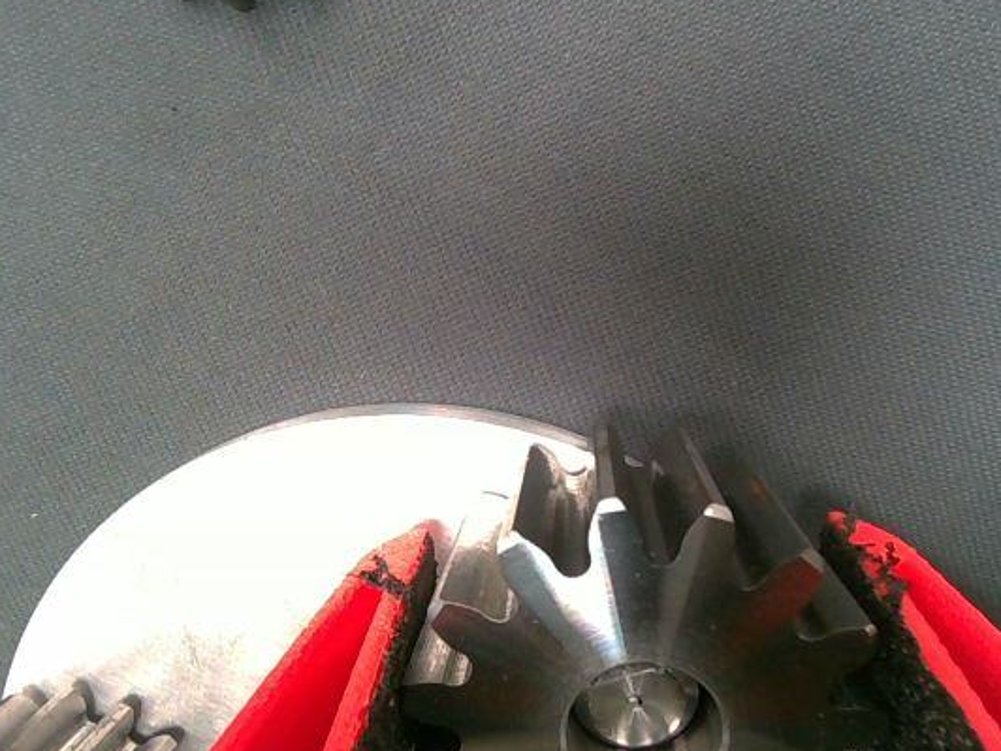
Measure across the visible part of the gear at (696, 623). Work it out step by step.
Actual size ~ 4.3 cm
Opposite edges: (431, 623), (870, 623)
Size in the image = 870 - 431 = 439 px
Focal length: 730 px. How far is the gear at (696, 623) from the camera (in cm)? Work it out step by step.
Depth = focal length * actual size / size in the image = 730 * 4.3 / 439 = 7.2 cm
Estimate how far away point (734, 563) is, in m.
0.073
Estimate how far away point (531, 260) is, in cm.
10.2
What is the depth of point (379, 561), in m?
0.088
